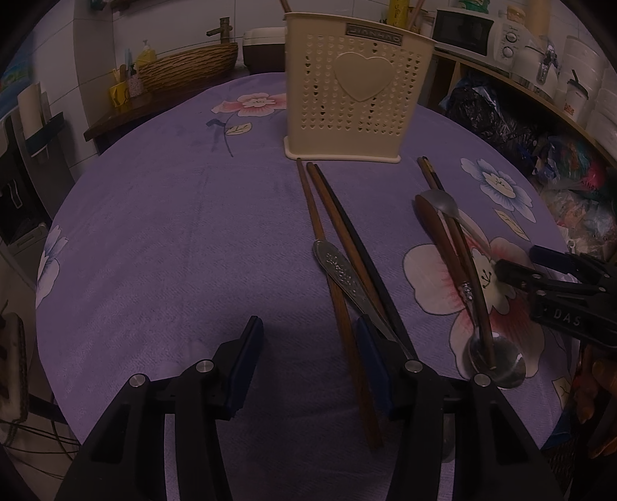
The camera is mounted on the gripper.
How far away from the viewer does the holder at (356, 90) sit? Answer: About 183 millimeters
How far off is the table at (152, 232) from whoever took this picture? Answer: About 165 millimeters
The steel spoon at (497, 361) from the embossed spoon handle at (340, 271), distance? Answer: About 124 millimeters
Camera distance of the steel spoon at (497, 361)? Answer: About 106 millimeters
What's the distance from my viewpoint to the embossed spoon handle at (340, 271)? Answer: About 146 millimeters
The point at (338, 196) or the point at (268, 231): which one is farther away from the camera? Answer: The point at (338, 196)
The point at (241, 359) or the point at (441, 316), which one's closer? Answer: The point at (241, 359)
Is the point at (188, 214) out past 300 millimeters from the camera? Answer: No
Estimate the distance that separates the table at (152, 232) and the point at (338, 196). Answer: About 159 millimeters
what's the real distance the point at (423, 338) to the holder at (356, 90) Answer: About 209 millimeters
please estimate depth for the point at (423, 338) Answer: About 125 millimeters
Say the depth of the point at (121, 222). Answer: About 171 millimeters
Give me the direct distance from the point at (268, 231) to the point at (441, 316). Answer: About 132 millimeters
